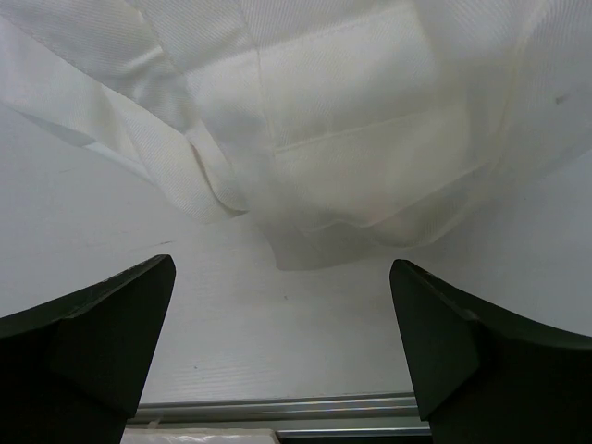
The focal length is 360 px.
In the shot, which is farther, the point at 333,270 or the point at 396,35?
the point at 333,270

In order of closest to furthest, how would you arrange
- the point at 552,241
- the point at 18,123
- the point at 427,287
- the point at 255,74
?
the point at 427,287
the point at 255,74
the point at 552,241
the point at 18,123

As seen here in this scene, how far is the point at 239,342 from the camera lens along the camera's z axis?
0.273 meters

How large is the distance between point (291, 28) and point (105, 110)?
12.9 cm

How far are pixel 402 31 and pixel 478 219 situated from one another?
0.362 feet

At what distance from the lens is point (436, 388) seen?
0.340ft

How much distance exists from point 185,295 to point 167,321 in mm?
34

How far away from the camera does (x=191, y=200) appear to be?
220mm

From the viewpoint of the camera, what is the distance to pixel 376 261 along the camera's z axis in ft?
0.716

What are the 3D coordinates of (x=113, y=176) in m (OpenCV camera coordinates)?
(-0.113, -0.032, 0.223)

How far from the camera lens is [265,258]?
0.760ft

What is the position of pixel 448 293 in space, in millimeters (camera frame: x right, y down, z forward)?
(44, 19, 104)

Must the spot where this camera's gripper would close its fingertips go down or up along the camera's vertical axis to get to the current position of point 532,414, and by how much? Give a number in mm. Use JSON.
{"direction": "down", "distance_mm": 18}

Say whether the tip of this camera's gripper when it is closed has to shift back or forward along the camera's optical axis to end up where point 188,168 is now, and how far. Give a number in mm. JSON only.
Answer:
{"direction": "forward", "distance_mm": 61}

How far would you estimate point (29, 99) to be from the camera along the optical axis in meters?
0.208

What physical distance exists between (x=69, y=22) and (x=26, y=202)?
167 mm

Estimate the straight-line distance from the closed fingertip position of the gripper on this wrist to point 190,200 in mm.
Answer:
97

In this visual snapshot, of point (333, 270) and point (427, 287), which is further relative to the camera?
point (333, 270)

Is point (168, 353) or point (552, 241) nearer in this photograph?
point (552, 241)

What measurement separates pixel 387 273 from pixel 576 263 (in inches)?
3.99

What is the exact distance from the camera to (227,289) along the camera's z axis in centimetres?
25.0

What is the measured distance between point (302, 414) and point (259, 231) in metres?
0.182

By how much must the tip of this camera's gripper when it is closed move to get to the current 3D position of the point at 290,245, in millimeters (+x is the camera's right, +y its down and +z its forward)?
(3, -6, 73)

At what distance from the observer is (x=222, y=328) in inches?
10.59

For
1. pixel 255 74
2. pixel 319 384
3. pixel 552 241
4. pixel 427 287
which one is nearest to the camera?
pixel 427 287

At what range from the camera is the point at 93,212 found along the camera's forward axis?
239 mm

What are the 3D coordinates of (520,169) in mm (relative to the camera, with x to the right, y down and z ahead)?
(107, -28, 171)
